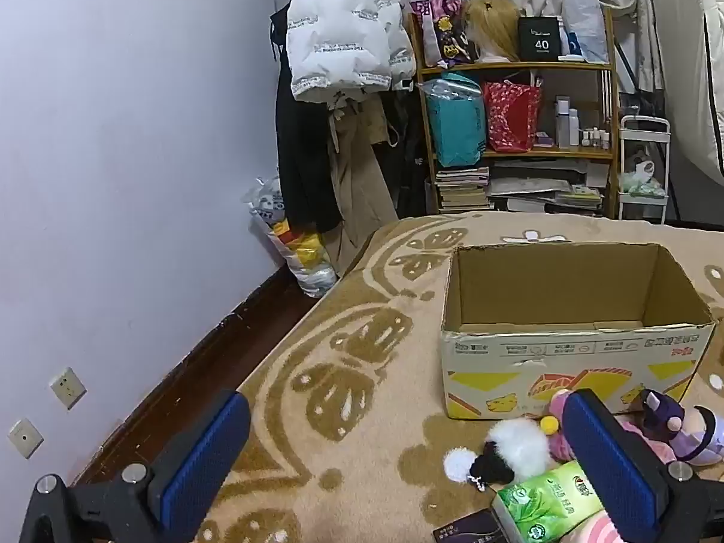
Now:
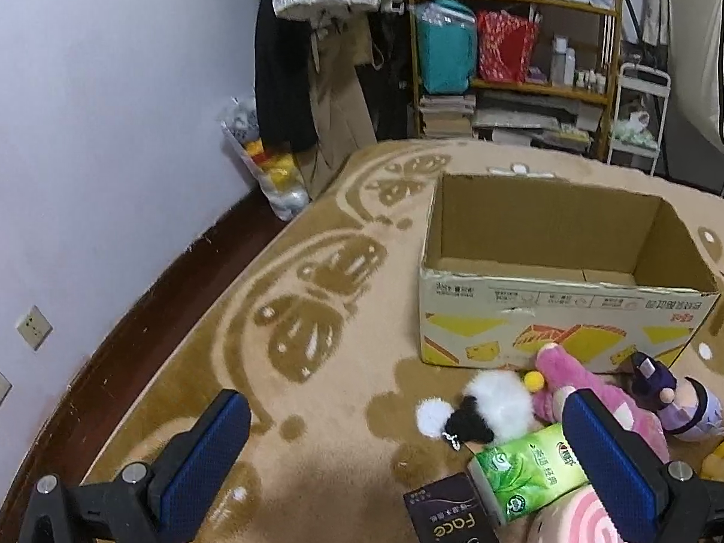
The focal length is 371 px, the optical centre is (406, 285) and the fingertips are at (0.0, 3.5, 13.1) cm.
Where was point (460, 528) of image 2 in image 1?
out of view
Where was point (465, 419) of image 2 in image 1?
[487, 462]
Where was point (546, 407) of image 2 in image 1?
[562, 448]
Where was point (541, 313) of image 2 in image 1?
[550, 363]
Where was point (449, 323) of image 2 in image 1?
[469, 379]
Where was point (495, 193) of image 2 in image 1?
[506, 260]
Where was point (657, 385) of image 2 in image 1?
[665, 416]
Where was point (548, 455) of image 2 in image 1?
[565, 489]
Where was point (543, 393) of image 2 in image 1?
[558, 435]
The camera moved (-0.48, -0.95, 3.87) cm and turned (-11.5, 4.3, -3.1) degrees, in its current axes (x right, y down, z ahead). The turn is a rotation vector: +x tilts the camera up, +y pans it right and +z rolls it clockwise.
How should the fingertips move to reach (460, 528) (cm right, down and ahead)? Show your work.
Same point in image 1: out of view, so can't triangulate
Depth by eye ≈ 19.6 cm
Right of the camera ≈ 3.4 cm
Down from the camera ≈ 15.4 cm
Offset = (right, down, depth) − fingertips = (3.4, 15.4, 19.6) − (0.0, 3.5, 13.1) = (3.4, 11.9, 6.5) cm
If I closed now, would that point be between the fingertips? no
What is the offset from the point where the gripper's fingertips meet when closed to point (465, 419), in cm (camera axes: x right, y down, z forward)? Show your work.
Same point in image 1: (487, 462)
Lens distortion: too large to triangulate
Depth by eye ≈ 24.7 cm
Right of the camera ≈ 4.1 cm
Down from the camera ≈ 9.5 cm
Offset = (right, down, depth) − fingertips = (4.1, 9.5, 24.7) − (0.0, 3.5, 13.1) = (4.1, 6.0, 11.6) cm
If I closed now, would that point be between the fingertips? no
